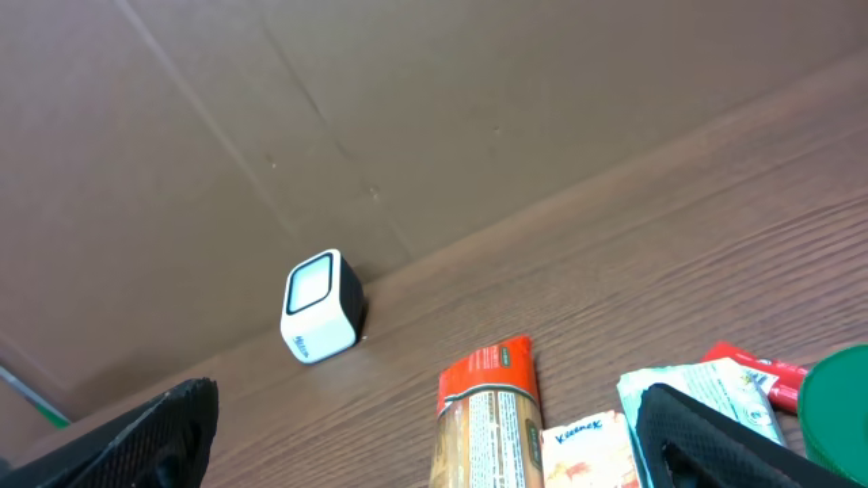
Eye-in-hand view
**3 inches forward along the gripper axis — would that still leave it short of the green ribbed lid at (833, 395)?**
no

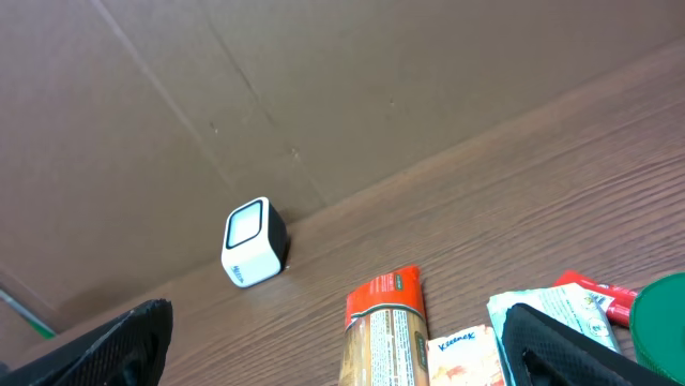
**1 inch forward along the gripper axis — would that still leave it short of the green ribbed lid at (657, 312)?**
yes

